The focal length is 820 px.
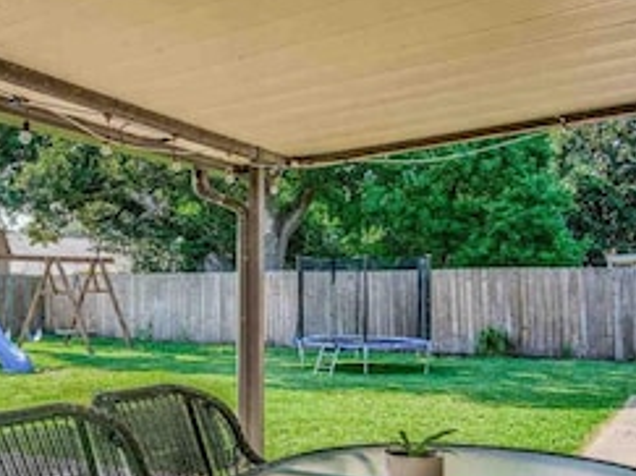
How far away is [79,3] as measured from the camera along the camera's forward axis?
2.61 m

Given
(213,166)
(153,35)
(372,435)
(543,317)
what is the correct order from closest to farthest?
1. (153,35)
2. (213,166)
3. (372,435)
4. (543,317)

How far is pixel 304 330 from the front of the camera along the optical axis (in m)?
14.5

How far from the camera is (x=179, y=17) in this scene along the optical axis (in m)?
2.79

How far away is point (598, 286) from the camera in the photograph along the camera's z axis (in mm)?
13305

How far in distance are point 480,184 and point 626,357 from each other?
5006 mm

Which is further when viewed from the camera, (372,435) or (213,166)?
(372,435)

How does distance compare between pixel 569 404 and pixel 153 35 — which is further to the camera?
pixel 569 404

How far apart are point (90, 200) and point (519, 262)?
863cm

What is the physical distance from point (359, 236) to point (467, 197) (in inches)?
89.2

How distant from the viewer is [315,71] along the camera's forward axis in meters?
3.53

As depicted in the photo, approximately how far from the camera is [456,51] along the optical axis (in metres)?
3.33

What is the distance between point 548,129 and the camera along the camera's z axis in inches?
187

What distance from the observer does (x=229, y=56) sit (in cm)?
327

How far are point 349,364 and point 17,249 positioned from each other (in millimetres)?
16577

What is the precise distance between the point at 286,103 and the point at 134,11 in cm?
144

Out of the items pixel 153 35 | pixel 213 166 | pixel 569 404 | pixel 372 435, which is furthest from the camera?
pixel 569 404

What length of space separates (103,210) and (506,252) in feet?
26.7

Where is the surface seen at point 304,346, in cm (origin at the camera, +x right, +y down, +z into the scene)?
(-26, 174, 1310)

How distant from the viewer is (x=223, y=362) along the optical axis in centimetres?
1178

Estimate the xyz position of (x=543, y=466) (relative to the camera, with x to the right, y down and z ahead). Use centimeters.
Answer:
(64, 68, 252)

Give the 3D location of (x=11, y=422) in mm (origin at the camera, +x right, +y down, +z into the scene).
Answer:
(-817, 493, 2054)

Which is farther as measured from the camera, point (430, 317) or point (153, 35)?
point (430, 317)
